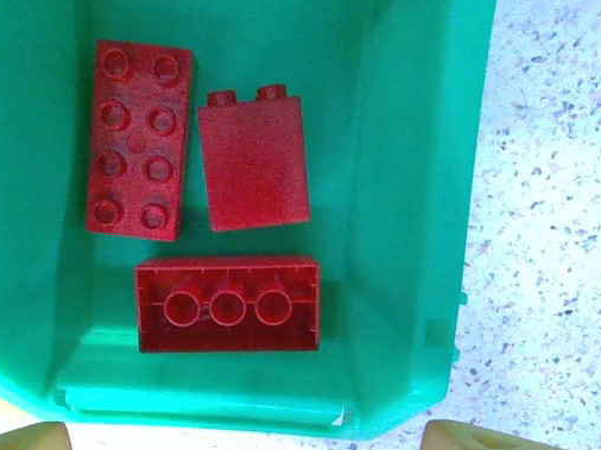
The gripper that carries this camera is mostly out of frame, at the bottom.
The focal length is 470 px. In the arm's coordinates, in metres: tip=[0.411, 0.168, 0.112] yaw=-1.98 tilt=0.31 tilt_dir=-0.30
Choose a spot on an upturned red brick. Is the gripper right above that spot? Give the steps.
Upturned red brick: at (227, 308)
Where the gripper would land: (251, 341)
Offset right in the image ≈ -0.008 m
Offset up in the image ≈ 0.012 m
Image right, in the arm's axes = (cos(yaw), sin(yaw)) = (cos(-1.98), sin(-1.98)) = (-0.398, -0.917)
Image up, in the arm's axes = (-sin(yaw), cos(yaw)) = (0.917, -0.398)
Move = offset right × image right + offset up × image up = -0.008 × (-0.398, -0.917) + 0.012 × (0.917, -0.398) = (0.014, 0.003) m
Target = tip + move = (0.411, 0.168) + (0.014, 0.003) = (0.425, 0.171) m
Length of the move = √(0.014² + 0.003²) = 0.014 m
Lined up (within 0.02 m)? 0.014 < 0.02, so yes
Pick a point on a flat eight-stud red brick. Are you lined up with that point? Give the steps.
Flat eight-stud red brick: at (143, 141)
Where the gripper would land: (251, 341)
Offset right in the image ≈ -0.034 m
Offset up in the image ≈ 0.069 m
Image right, in the arm's axes = (cos(yaw), sin(yaw)) = (cos(-1.98), sin(-1.98)) = (-0.398, -0.917)
Image up, in the arm's axes = (-sin(yaw), cos(yaw)) = (0.917, -0.398)
Move = offset right × image right + offset up × image up = -0.034 × (-0.398, -0.917) + 0.069 × (0.917, -0.398) = (0.077, 0.004) m
Target = tip + move = (0.411, 0.168) + (0.077, 0.004) = (0.488, 0.172) m
Length of the move = √(0.077² + 0.004²) = 0.077 m
Lined up (within 0.02 m)? 0.077 ≥ 0.02, so no
